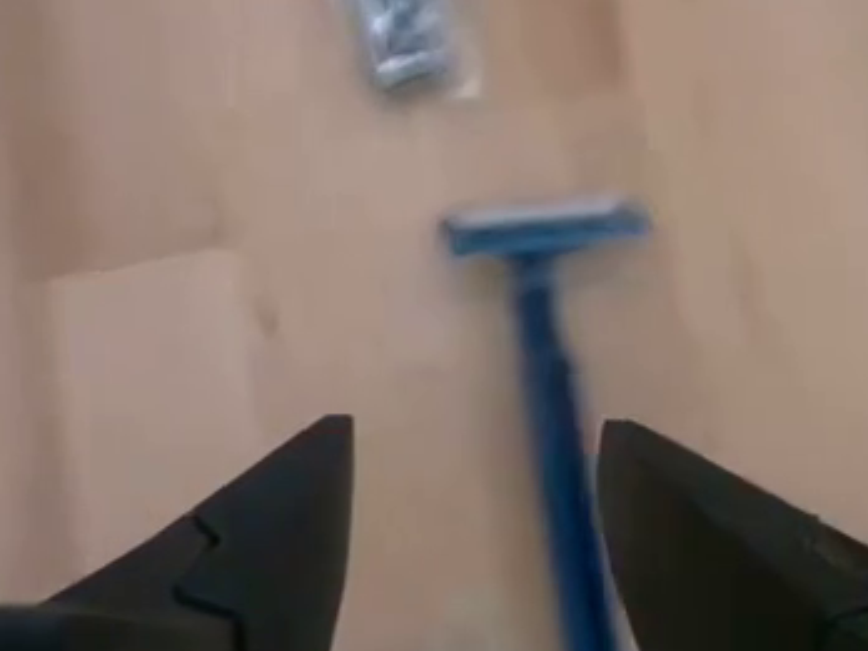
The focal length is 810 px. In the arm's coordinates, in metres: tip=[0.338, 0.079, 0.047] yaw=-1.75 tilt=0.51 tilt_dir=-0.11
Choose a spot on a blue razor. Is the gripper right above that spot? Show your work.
Blue razor: at (542, 390)
Going straight down, the gripper lands at: (478, 440)
Gap right in the picture ~ 0.013 m
Gap up in the picture ~ 0.011 m
Picture right, in the arm's axes = (cos(yaw), sin(yaw)) = (cos(-1.75), sin(-1.75)) = (-0.178, -0.984)
Picture up, in the arm's axes = (-sin(yaw), cos(yaw)) = (0.984, -0.178)
Move = gap right * picture right + gap up * picture up = 0.013 * (-0.178, -0.984) + 0.011 * (0.984, -0.178) = (0.009, -0.015) m
New position = tip + move = (0.338, 0.079) + (0.009, -0.015) = (0.347, 0.064) m
Length of the move = sqrt(0.009**2 + (-0.015)**2) = 0.017 m
Lined up (within 0.02 m)? 0.017 < 0.02, so yes
